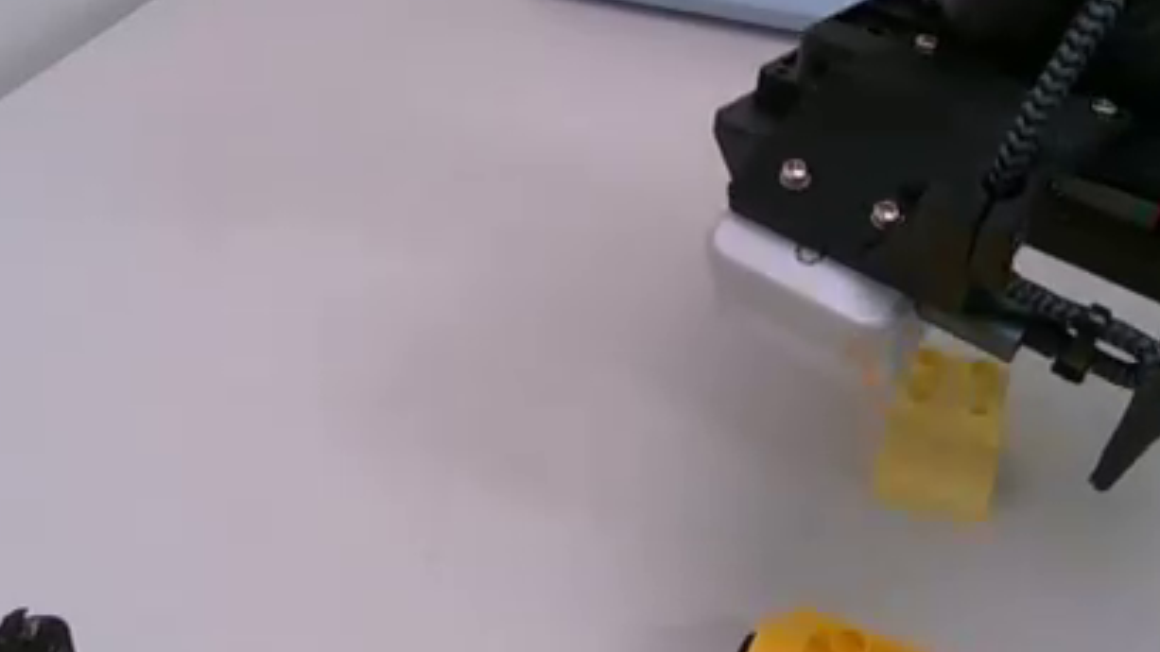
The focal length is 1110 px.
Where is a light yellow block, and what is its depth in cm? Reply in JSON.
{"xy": [945, 415], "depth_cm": 31.0}
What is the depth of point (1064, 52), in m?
0.195
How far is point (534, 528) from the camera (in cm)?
31.1
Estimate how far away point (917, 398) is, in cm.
31.6
